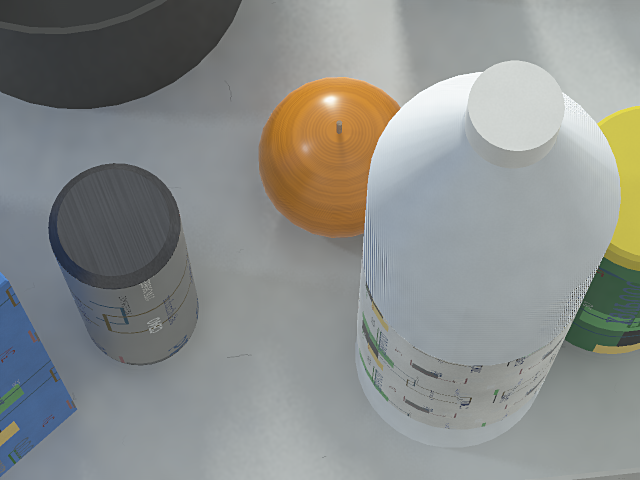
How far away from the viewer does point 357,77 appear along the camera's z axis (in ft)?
3.076

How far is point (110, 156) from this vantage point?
92.5cm

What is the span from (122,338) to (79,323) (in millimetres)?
62

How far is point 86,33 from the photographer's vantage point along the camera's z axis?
84.4 centimetres

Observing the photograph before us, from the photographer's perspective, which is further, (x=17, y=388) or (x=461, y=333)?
(x=17, y=388)

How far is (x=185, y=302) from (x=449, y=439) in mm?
133

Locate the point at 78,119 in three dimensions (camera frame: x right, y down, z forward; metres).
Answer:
(-0.116, -0.058, 0.931)

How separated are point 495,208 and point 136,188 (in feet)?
0.654

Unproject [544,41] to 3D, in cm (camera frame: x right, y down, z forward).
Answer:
(10.9, -9.7, 94.3)

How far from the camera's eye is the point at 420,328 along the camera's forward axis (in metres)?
0.710

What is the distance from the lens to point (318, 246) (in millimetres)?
911

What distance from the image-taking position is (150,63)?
90.0 cm

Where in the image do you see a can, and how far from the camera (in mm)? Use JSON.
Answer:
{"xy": [125, 262], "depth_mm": 769}

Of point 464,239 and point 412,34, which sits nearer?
point 464,239

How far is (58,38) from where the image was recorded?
0.846m

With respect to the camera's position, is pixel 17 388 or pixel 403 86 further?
pixel 403 86

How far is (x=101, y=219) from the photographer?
0.774m

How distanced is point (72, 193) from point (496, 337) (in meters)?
0.190
